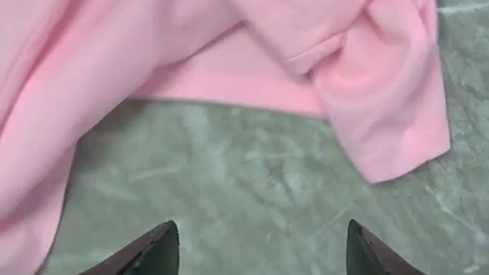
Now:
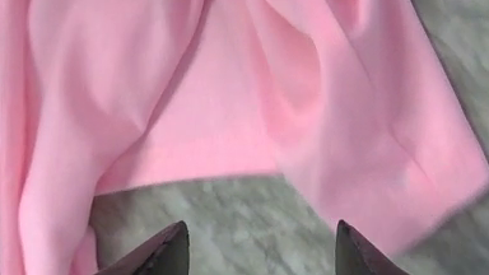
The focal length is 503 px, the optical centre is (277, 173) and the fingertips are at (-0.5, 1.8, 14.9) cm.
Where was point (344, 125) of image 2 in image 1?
[407, 93]
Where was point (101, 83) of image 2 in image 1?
[185, 4]
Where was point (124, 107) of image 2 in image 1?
[193, 29]
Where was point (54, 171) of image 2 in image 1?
[106, 63]
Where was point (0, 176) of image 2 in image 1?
[22, 51]
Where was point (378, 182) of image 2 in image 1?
[394, 134]
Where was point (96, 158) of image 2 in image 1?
[155, 64]
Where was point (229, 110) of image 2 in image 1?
[284, 60]
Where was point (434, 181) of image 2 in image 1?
[419, 141]
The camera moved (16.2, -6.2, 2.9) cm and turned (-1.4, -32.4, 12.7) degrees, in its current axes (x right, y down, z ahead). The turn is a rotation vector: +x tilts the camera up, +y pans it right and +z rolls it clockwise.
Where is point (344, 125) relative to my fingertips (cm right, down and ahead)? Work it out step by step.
Same point in image 1: (407, 93)
Lens distortion: small
With the camera's turn undone = (407, 93) rotated by (1.4, 32.4, -12.7) degrees = (776, -32)
Shift in x = 776 − 344 = 432 px
Pixels from centre = 776 − 277 = 499 px
Depth = (focal length × move right − pixels from centre × move ahead) ÷ shift = (503 × 16.2 − 499 × 2.9) ÷ 432 = (8148.6 − 1447.1) ÷ 432 = 6701.5 ÷ 432 = 15.5 cm
Right of the camera = (x − centre x) × depth ÷ focal length = (344 − 277) × 15.5 ÷ 503 = 2.1 cm
Down from the camera = (y − centre y) × depth ÷ focal length = (125 − 173) × 15.5 ÷ 503 = -1.5 cm
Offset = (right, down, depth) − fingertips = (2.1, -1.5, 15.5) − (-0.5, 1.8, 14.9) = (2.6, -3.3, 0.6) cm
Between the fingers? no
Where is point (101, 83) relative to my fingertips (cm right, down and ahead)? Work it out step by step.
Same point in image 1: (185, 4)
Lens distortion: small
With the camera's turn undone = (185, 4) rotated by (1.4, 32.4, -12.7) degrees = (438, -24)
Shift in x = 438 − 101 = 337 px
Pixels from centre = 438 − 277 = 161 px
Depth = (focal length × move right − pixels from centre × move ahead) ÷ shift = (503 × 16.2 − 161 × 2.9) ÷ 337 = (8148.6 − 466.9) ÷ 337 = 7681.7 ÷ 337 = 22.8 cm
Right of the camera = (x − centre x) × depth ÷ focal length = (101 − 277) × 22.8 ÷ 503 = -8.0 cm
Down from the camera = (y − centre y) × depth ÷ focal length = (83 − 173) × 22.8 ÷ 503 = -4.1 cm
Offset = (right, down, depth) − fingertips = (-8.0, -4.1, 22.8) − (-0.5, 1.8, 14.9) = (-7.5, -5.9, 7.9) cm
Between the fingers? no
